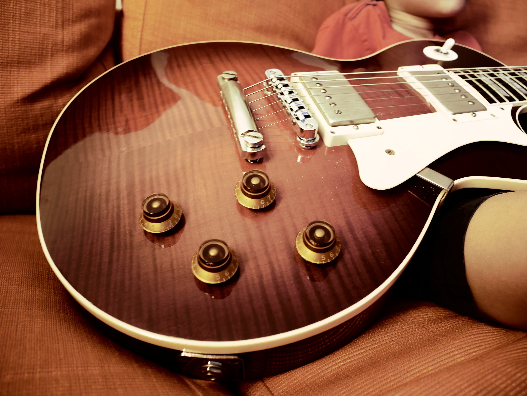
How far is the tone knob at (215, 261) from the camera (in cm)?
20.1
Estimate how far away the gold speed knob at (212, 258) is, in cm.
20.1
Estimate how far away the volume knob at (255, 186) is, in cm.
22.5
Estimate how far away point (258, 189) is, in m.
0.218
